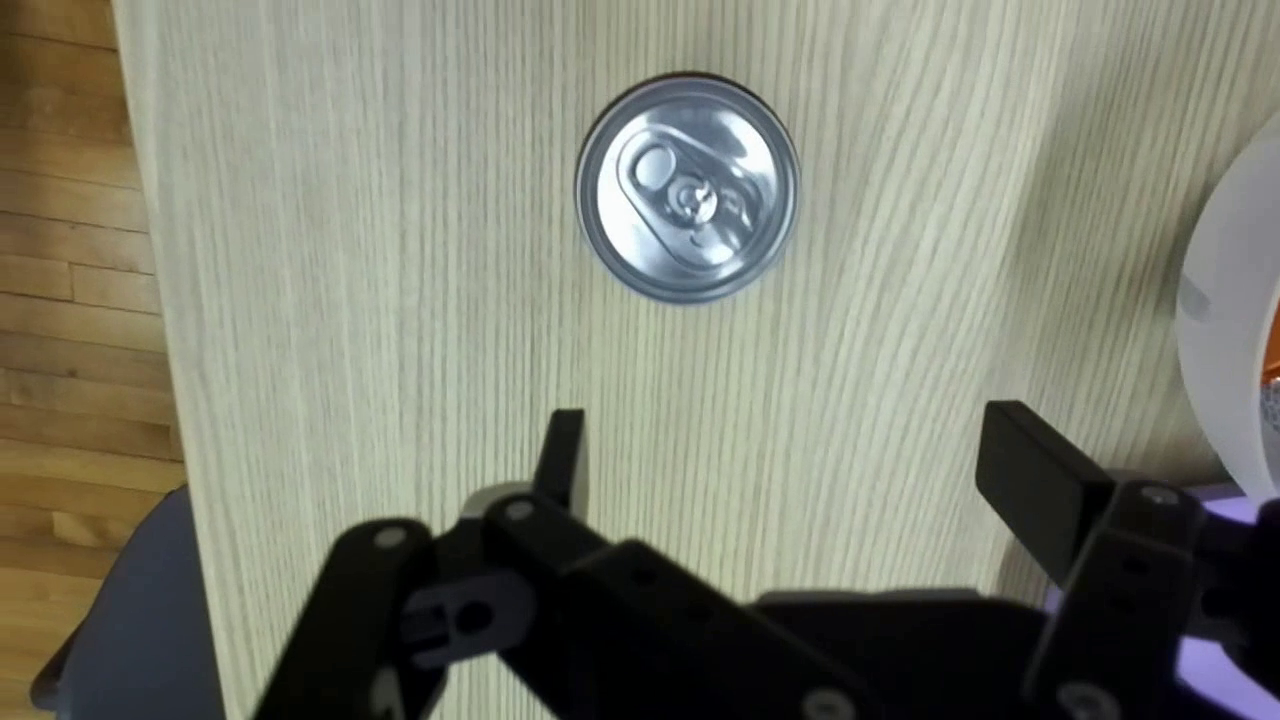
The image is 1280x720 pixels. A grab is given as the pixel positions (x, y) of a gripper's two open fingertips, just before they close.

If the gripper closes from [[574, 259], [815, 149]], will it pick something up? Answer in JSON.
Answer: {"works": true}

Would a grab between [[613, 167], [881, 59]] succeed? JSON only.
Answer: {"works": false, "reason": "finger_hits_object"}

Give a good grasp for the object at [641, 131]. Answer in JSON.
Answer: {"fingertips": [[557, 234], [813, 131]]}

